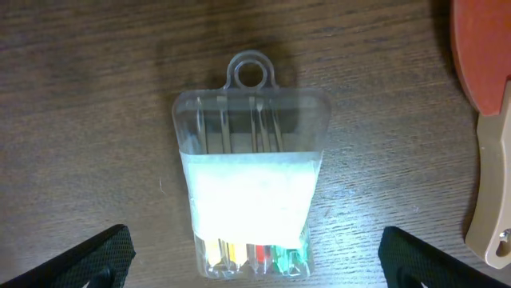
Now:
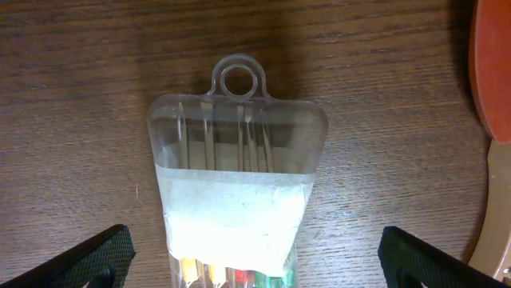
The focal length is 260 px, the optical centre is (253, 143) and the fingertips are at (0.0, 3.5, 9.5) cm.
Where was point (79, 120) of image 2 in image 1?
[106, 121]
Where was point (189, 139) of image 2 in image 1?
[207, 131]
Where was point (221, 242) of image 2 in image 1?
[243, 218]
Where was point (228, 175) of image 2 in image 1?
[247, 157]
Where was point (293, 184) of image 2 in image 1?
[304, 161]
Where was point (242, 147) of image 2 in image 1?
[255, 135]
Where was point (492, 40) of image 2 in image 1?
[469, 23]
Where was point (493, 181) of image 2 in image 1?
[484, 152]
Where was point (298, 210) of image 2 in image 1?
[309, 185]
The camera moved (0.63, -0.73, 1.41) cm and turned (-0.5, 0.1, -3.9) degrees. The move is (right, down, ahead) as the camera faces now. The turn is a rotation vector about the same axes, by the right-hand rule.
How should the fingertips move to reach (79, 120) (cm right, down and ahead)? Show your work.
Match in image 1: (106, 121)
Lens distortion: small
Without the rotation = (106, 121) rotated by (0.5, -0.1, 3.9) degrees = (107, 109)
Disparity in x = 107 − 79 = 28 px
Pixels from centre = 107 − 253 = -146 px
Depth = (focal length × move right − pixels from centre × move ahead) ÷ disparity = (260 × 0.63 − (-146) × 1.41) ÷ 28 = (163.8 − (-205.86)) ÷ 28 = 369.66 ÷ 28 = 13.2 cm
Right of the camera = (x − centre x) × depth ÷ focal length = (79 − 253) × 13.2 ÷ 260 = -8.8 cm
Down from the camera = (y − centre y) × depth ÷ focal length = (120 − 143) × 13.2 ÷ 260 = -1.2 cm
From the fingertips = (right, down, depth) − fingertips = (-8.8, -1.2, 13.2) − (0.0, 3.5, 9.5) = (-8.8, -4.7, 3.7) cm
Between the fingers? no
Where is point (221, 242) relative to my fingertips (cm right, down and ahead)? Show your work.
Match in image 1: (243, 218)
Lens distortion: small
Without the rotation = (243, 218) rotated by (0.5, -0.1, 3.9) degrees = (238, 215)
Disparity in y = 215 − 242 = -27 px
Pixels from centre = 215 − 143 = 72 px
Depth = (focal length × move down − pixels from centre × move ahead) ÷ disparity = (260 × (-0.73) − 72 × 1.41) ÷ (-27) = (-189.8 − 101.52) ÷ (-27) = -291.32 ÷ (-27) = 10.8 cm
Right of the camera = (x − centre x) × depth ÷ focal length = (221 − 253) × 10.8 ÷ 260 = -1.3 cm
Down from the camera = (y − centre y) × depth ÷ focal length = (242 − 143) × 10.8 ÷ 260 = 4.1 cm
From the fingertips = (right, down, depth) − fingertips = (-1.3, 4.1, 10.8) − (0.0, 3.5, 9.5) = (-1.3, 0.6, 1.3) cm
Between the fingers? maybe
